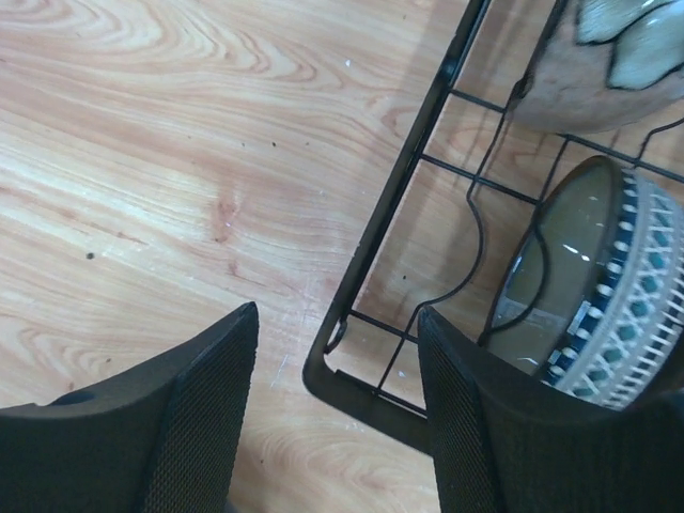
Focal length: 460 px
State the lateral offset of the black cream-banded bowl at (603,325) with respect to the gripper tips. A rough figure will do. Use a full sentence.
I need to move sideways to line up with the black cream-banded bowl at (603,325), and the move is 3 inches right.

